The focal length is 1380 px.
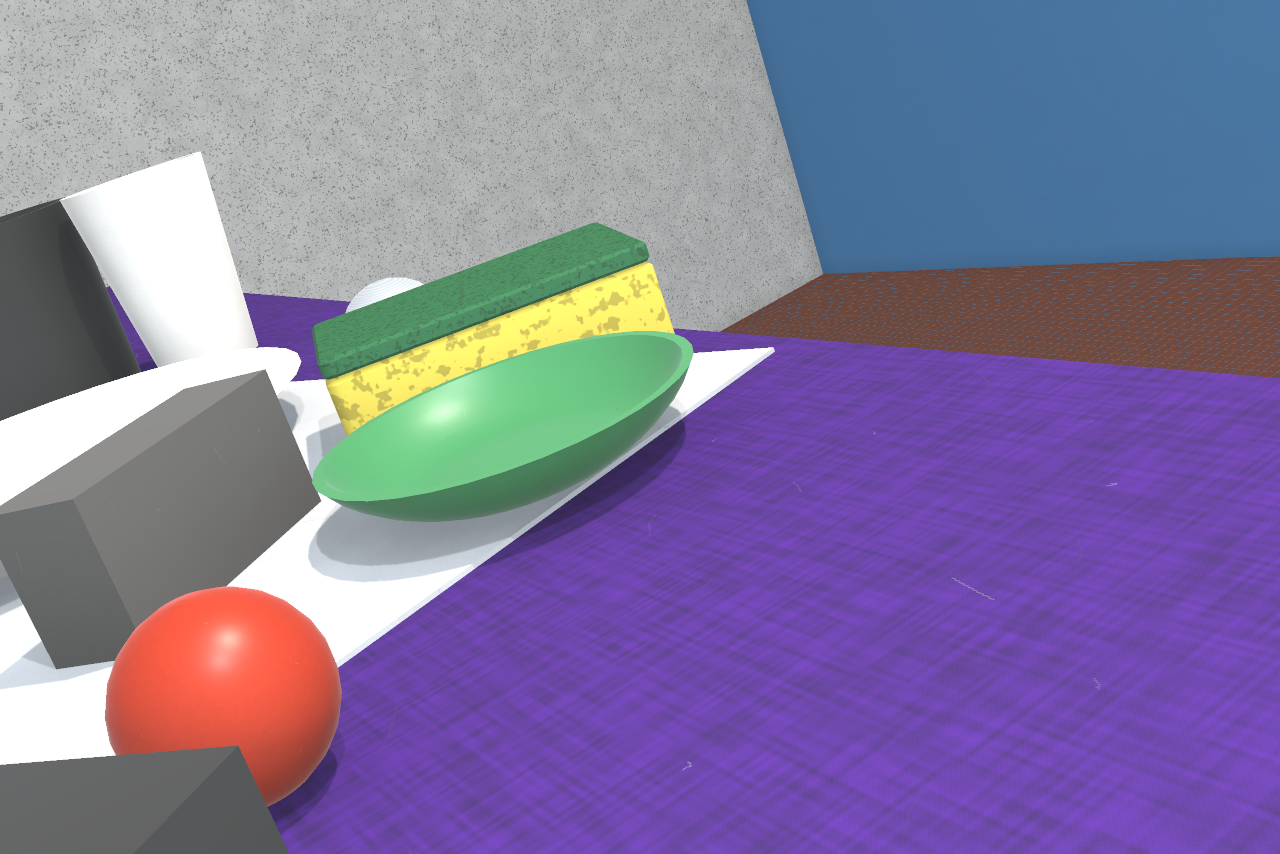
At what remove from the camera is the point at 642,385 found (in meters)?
0.378

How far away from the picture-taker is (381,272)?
3393mm

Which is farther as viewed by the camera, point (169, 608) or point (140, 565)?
point (140, 565)

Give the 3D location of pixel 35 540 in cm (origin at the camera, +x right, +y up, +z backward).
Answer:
(-14.3, -2.7, -32.5)

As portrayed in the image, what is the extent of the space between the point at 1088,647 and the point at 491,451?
205mm

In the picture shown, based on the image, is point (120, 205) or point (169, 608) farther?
point (120, 205)

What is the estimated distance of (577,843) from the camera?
0.671ft

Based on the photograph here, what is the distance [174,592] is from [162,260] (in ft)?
1.127

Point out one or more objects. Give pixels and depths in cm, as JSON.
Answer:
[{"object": "bowl", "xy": [508, 430], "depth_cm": 39.4}, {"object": "block", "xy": [154, 515], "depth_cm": 33.9}]

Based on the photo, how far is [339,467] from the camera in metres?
0.368

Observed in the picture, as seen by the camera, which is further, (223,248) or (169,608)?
(223,248)

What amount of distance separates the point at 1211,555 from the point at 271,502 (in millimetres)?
251

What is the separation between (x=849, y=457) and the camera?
31.1 centimetres

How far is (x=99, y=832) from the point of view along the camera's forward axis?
15.9cm

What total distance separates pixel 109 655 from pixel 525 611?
115 mm

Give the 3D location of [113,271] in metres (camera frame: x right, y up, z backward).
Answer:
(-0.248, 0.073, -0.650)

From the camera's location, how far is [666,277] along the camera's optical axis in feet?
12.940

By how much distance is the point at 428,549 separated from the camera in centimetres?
33.7
